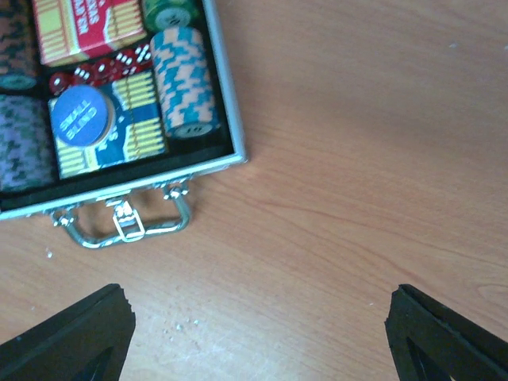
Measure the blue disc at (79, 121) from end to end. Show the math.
True size ≈ 4.6 cm
Opposite edges: (79, 85), (79, 146)
Size in the image = 146 − 85 = 61 px
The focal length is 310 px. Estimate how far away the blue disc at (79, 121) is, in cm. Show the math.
Distance from the camera = focal length × true size / size in the image = 310 × 4.6 / 61 = 23.4 cm
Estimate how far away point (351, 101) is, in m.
0.237
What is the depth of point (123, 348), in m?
0.087
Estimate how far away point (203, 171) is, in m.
0.231
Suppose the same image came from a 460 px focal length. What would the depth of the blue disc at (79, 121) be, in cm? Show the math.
Distance from the camera = focal length × true size / size in the image = 460 × 4.6 / 61 = 34.7 cm
